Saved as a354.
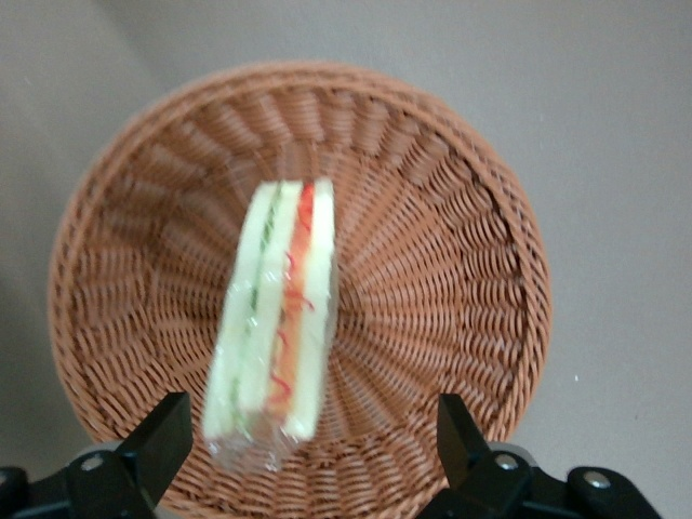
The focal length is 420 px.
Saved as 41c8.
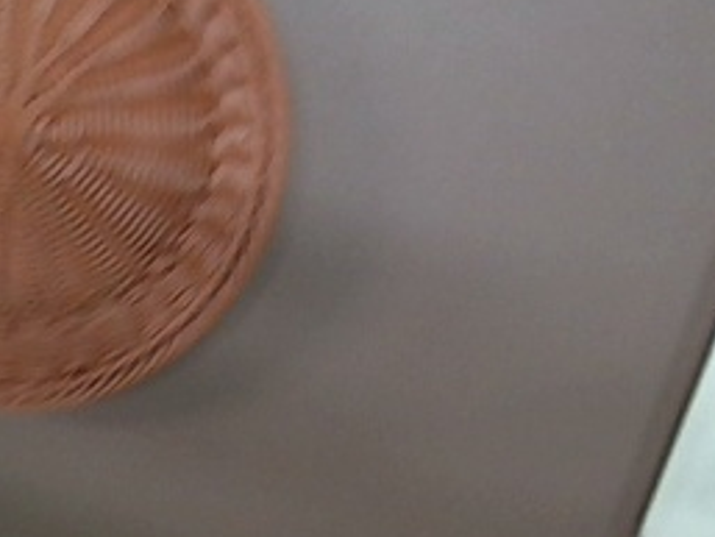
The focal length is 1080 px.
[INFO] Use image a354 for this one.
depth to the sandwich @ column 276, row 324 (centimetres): 19.7
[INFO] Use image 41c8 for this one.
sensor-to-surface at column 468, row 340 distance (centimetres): 62.2
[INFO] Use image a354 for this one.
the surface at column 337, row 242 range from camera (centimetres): 27.5
